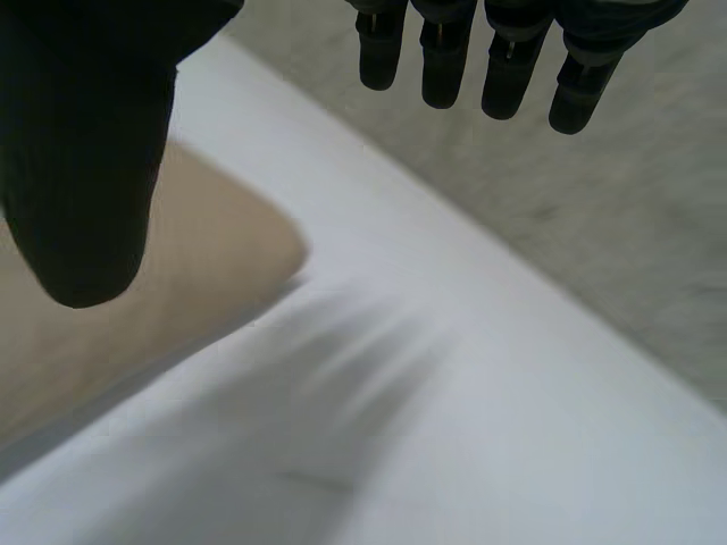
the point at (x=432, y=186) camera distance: 68.1 centimeters
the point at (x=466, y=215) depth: 66.1 centimeters
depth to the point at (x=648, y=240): 55.2 centimeters
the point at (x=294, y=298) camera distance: 32.2 centimeters
